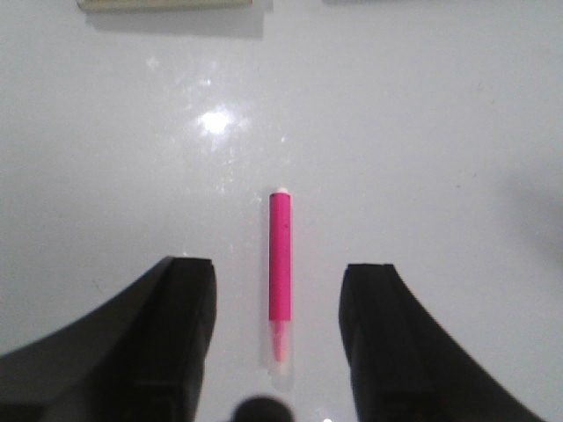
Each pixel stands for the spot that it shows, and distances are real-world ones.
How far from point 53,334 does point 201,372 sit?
0.106ft

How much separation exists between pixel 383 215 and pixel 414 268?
0.04 meters

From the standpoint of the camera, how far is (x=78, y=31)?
38.2 centimetres

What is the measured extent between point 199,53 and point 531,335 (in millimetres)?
339

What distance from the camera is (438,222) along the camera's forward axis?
0.33 m

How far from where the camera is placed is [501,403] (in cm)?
6.6

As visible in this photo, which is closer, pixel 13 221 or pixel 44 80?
pixel 13 221

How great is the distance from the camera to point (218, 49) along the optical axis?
377 mm

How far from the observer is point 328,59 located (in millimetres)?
374

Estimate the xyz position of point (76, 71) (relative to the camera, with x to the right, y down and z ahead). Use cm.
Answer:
(-17.4, -10.2, 36.9)

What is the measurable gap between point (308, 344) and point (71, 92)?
277 millimetres

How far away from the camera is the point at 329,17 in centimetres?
38.8

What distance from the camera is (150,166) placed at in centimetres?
34.2

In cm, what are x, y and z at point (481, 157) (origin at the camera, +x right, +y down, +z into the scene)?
(15.9, -2.7, 34.6)

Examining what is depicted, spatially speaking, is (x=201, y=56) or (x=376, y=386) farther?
(x=201, y=56)

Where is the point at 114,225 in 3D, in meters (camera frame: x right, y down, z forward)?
(-0.126, 0.026, 0.327)

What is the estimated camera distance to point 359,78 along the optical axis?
1.206ft

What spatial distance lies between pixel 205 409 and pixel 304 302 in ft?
0.31

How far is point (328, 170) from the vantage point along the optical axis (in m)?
0.34

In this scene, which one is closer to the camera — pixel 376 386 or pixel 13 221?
pixel 376 386

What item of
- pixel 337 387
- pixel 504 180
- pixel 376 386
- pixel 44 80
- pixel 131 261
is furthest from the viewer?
pixel 44 80

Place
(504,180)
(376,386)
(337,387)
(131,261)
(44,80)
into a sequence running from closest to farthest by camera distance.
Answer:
(376,386) < (337,387) < (131,261) < (504,180) < (44,80)
